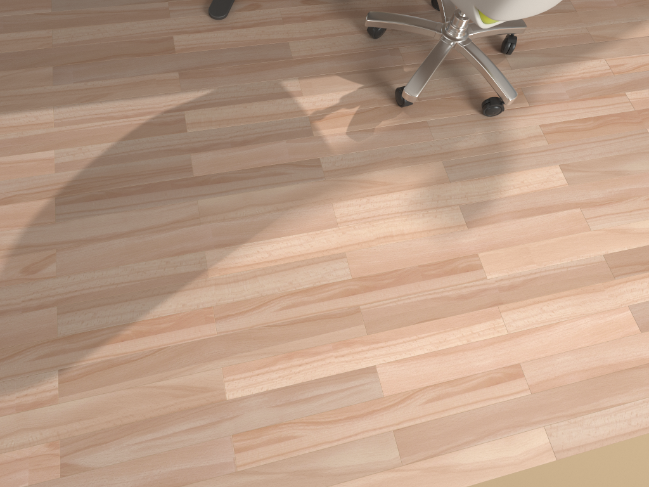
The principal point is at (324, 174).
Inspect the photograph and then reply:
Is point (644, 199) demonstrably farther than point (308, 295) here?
Yes

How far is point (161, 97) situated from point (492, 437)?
1.46 m

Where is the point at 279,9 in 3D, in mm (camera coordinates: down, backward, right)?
(-641, -2172, -176)

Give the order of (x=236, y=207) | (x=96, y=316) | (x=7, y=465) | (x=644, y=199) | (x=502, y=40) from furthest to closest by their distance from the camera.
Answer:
(x=502, y=40) > (x=644, y=199) > (x=236, y=207) > (x=96, y=316) > (x=7, y=465)

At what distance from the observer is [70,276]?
1.59m

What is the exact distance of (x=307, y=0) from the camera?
2214mm

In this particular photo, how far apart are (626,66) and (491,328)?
4.22ft

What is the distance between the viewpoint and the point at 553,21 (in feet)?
7.59

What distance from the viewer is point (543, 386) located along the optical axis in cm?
159

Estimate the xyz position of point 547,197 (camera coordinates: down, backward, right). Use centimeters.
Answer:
(8, -189, 76)

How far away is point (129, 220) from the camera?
1.69 metres

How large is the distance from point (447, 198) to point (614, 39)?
43.9 inches

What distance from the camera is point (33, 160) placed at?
1747mm

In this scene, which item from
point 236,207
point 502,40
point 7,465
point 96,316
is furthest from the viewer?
point 502,40

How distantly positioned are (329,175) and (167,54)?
2.44 feet

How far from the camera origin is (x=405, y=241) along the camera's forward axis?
1756 millimetres

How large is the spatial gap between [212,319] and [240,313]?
0.26 feet

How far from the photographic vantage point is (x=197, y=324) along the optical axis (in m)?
1.56

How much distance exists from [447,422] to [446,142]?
904 millimetres

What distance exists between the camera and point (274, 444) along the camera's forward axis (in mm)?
1438

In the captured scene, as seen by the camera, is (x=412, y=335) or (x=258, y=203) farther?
(x=258, y=203)

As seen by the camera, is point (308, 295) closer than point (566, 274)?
Yes

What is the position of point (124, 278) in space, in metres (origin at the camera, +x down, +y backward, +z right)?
(0.30, -1.60, -0.57)
